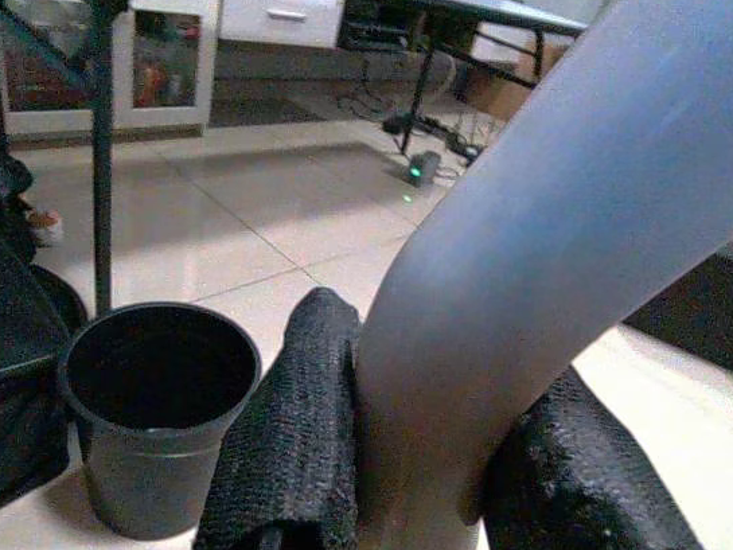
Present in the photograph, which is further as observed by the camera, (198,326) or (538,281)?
(198,326)

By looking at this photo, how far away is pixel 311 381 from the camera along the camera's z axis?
0.063 meters

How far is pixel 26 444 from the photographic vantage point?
0.703 metres

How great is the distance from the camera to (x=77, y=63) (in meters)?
0.842

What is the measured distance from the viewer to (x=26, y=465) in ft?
2.356

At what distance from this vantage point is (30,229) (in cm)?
114.5

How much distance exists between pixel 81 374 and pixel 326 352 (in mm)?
731

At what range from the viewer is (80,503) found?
2.465ft

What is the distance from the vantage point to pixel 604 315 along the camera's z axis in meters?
0.063

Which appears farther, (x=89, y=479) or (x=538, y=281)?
(x=89, y=479)

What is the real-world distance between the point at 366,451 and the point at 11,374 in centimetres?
70.4

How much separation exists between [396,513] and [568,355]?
0.098ft

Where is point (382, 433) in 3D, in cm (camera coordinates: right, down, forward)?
(0.2, 2.0, 6.7)

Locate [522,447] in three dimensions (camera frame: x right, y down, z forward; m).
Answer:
(0.017, 0.019, 0.061)

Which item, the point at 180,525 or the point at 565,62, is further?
the point at 180,525

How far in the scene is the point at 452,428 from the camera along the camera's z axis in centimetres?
6.3

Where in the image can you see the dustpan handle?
[560, 229]

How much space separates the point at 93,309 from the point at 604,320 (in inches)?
45.39
